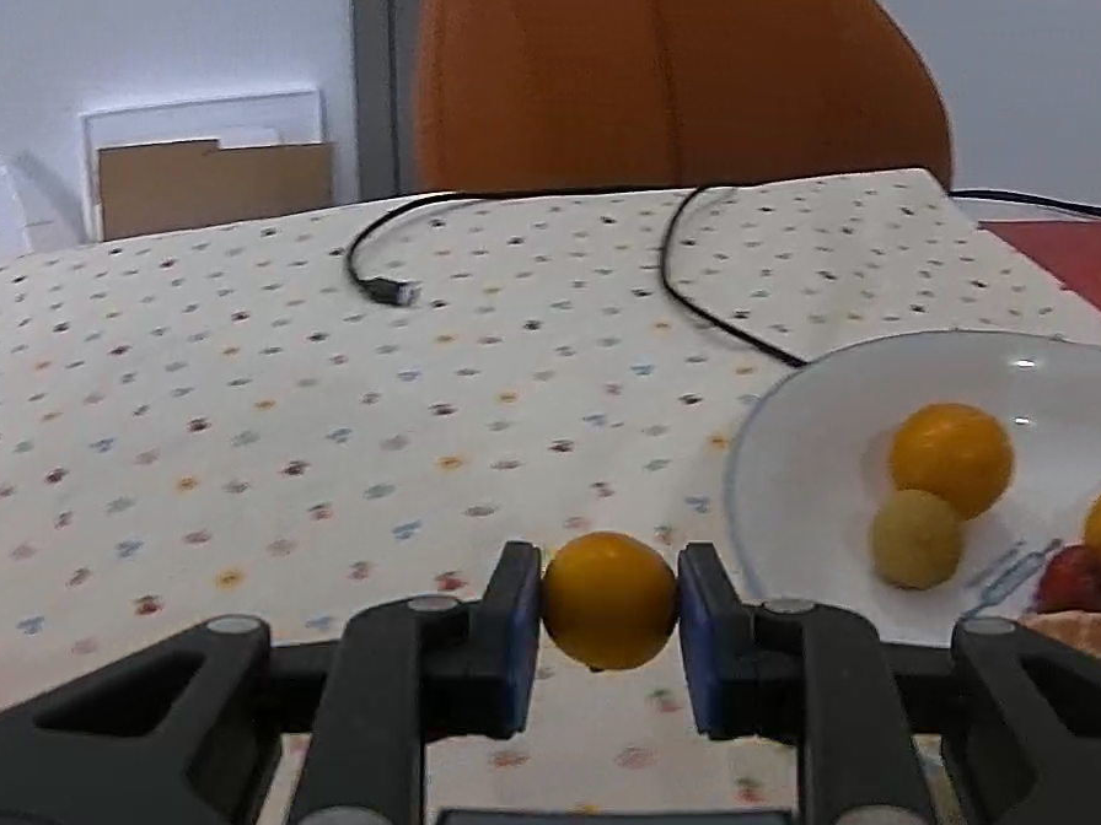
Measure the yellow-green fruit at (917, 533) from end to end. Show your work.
Physical size ≈ 2.8 cm
Opposite edges: (903, 590), (928, 492)
Size in the image = √((928 - 903)² + (590 - 492)²) = 101 px
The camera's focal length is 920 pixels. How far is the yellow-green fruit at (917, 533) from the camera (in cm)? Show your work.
Distance from the camera = focal length × physical size / size in the image = 920 × 2.8 / 101 = 25.5 cm
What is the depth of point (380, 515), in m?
0.270
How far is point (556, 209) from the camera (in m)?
0.489
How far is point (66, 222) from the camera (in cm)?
141.0
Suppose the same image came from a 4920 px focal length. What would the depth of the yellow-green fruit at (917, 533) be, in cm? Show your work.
Distance from the camera = focal length × physical size / size in the image = 4920 × 2.8 / 101 = 136.4 cm
